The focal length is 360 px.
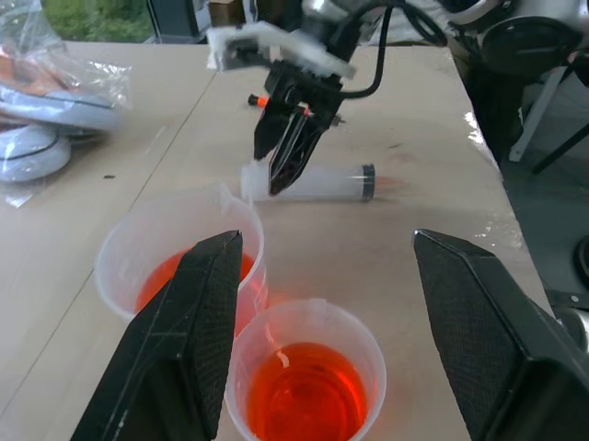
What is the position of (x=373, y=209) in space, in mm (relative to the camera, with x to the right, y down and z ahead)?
(75, -12, 356)

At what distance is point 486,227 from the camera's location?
1.112ft

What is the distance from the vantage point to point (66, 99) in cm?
38.9

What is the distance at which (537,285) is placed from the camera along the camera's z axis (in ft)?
0.973

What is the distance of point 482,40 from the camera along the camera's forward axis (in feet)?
0.927

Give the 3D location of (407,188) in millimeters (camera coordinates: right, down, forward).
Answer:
(114, -33, 374)

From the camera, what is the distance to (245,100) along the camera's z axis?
50.5cm

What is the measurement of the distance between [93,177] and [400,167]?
0.340 m

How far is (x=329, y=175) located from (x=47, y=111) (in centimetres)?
30.8

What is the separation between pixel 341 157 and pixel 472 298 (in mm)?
351

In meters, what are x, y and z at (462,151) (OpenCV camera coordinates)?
(0.189, -0.080, 0.414)

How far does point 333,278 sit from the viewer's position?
0.301 metres

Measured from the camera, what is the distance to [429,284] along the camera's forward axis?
93 mm

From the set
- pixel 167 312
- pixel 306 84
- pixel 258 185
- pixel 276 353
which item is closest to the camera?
pixel 167 312

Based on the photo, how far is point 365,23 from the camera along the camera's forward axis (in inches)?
10.16

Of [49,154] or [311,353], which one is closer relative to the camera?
[311,353]

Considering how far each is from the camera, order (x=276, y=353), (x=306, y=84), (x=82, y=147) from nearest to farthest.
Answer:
1. (x=276, y=353)
2. (x=306, y=84)
3. (x=82, y=147)

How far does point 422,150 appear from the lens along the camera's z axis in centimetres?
41.6

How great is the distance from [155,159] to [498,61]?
0.356 m

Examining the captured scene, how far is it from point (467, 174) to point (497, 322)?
14.38 inches

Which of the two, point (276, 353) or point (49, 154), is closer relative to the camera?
point (276, 353)

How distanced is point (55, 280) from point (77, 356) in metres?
0.083

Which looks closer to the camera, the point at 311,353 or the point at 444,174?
the point at 311,353
